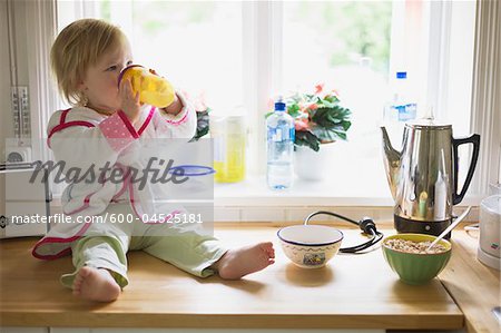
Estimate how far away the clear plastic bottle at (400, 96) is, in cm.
185.4
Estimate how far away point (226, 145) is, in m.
1.852
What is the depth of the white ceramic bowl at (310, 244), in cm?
135.4
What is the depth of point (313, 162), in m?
1.854
